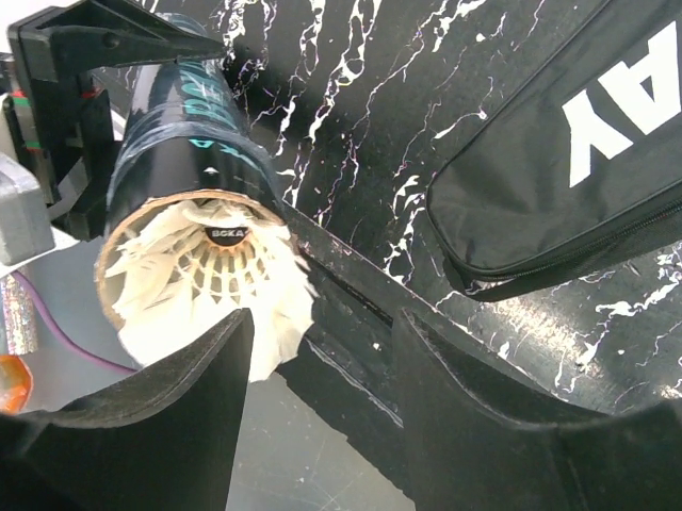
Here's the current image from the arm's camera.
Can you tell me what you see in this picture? A dark tube with a white feather shuttlecock at its open end is near another black gripper, beside a black zipped bag on a black marble-patterned surface with white veins.
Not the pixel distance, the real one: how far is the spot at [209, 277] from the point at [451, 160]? ~9.7 inches
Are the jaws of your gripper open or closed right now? They are open.
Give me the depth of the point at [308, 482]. About 17.9 inches.
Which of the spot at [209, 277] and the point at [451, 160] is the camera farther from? The point at [451, 160], by depth.
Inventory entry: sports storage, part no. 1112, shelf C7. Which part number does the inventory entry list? The entry lists part number 1112.
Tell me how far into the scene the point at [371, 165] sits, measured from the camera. It's 15.7 inches away.
